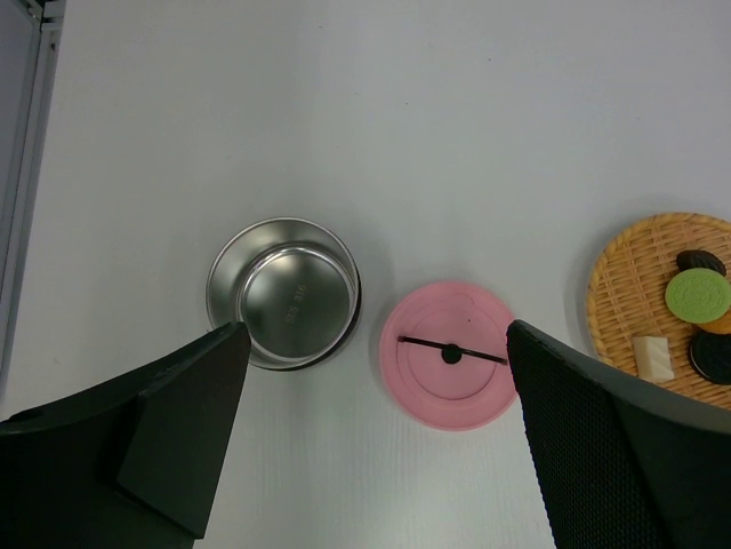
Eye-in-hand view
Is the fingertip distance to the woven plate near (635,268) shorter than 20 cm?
no
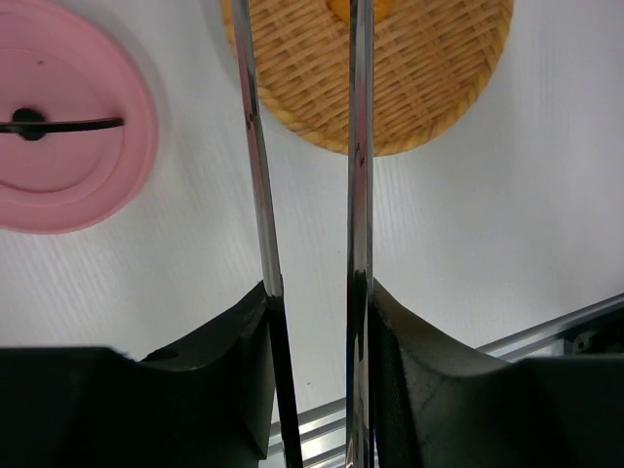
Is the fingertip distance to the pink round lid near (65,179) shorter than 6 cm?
no
